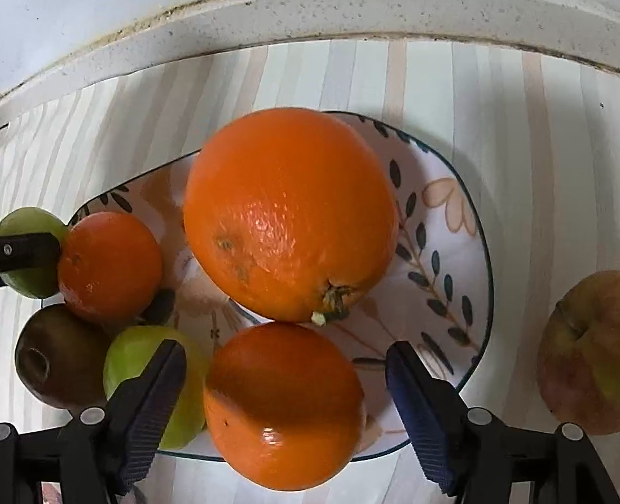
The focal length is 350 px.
Operator: Does the spot at pixel 387,330 sit beyond the 8 cm mark from the camera? Write 1 for yes and 0 for no.
Robot: 1
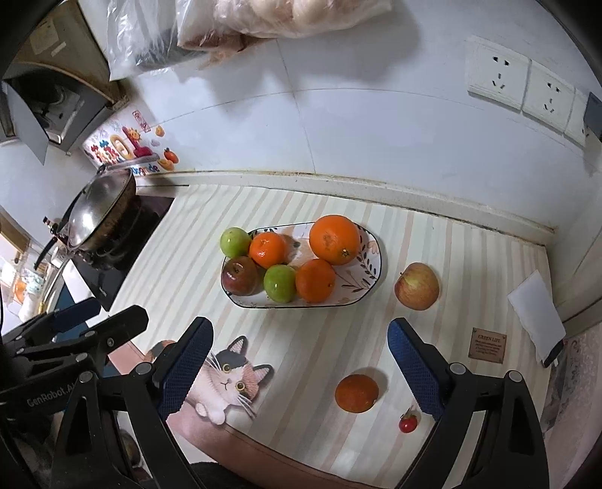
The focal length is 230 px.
Operator: Does the spot at pixel 452,215 sit beyond the 20 cm mark from the camera? Write 1 for yes and 0 for no.
Robot: 1
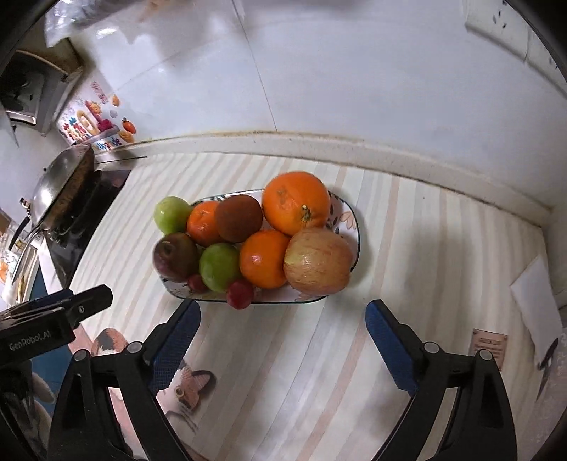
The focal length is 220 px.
Operator: Does the spot at pixel 191,412 sit beyond the 40 cm mark from the camera? Write 1 for yes and 0 for no.
Robot: 0
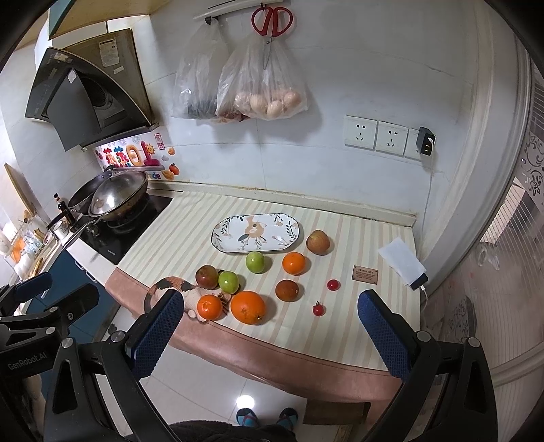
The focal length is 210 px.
Operator: Does the spot at pixel 129,160 sit beyond the 50 cm mark from the camera? Write 1 for yes and 0 for no.
Robot: 1
